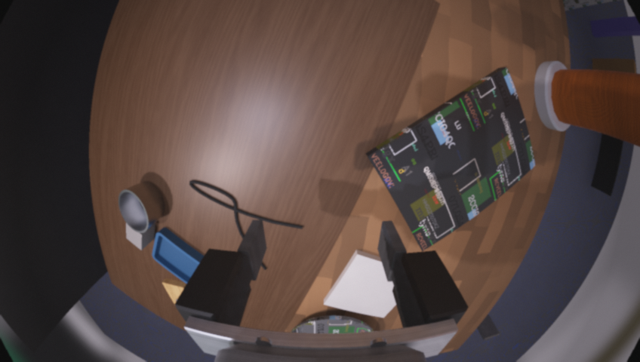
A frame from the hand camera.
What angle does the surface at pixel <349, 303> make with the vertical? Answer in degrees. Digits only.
90
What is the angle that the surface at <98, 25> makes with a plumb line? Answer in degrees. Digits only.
0
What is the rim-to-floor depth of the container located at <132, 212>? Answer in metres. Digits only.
0.033
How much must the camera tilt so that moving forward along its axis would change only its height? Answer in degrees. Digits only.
19
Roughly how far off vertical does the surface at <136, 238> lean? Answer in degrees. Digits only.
90
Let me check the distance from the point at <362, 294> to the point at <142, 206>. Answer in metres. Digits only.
0.304
